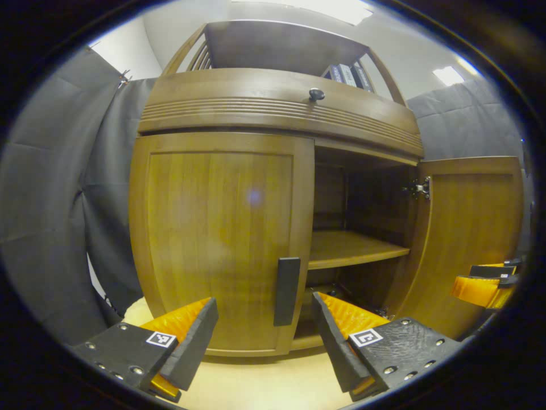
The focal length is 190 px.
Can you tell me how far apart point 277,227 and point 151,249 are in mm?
202

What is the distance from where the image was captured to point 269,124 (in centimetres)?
25.2

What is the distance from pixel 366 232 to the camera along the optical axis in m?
0.53

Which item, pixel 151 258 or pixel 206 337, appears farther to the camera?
pixel 151 258

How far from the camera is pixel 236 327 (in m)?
0.26

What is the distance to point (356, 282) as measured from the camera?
54.7cm

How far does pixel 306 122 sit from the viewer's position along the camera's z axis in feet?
0.86

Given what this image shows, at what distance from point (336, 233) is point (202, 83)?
567 mm

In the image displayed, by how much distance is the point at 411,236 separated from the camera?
1.158ft

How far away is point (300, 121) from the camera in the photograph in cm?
26.1

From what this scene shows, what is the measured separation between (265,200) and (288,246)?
0.09 metres

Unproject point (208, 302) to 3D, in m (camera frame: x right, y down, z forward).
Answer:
(-0.054, 0.095, 0.129)

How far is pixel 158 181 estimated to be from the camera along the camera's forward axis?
22.6 cm

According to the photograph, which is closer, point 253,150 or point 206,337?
point 206,337

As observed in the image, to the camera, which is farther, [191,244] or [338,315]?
[191,244]

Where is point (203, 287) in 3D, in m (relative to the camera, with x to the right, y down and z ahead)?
(-0.109, 0.149, 0.247)

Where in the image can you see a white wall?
(127,51)

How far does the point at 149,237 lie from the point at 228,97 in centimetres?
28.2

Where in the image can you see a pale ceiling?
(411, 57)
